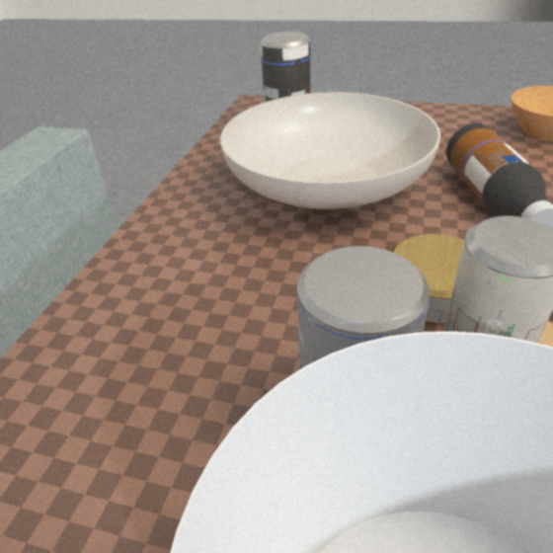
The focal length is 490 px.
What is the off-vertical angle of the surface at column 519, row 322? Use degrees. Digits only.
0
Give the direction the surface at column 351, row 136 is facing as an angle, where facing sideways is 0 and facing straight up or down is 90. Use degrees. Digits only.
58
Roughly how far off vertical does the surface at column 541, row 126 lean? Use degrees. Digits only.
30
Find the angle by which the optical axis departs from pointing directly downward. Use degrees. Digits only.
51
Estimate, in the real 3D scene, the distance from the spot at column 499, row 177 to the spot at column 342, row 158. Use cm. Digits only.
20
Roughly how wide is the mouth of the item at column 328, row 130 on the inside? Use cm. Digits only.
23
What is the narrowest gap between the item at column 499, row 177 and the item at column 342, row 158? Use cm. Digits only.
3
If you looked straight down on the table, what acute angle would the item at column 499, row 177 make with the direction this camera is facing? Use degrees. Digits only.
4
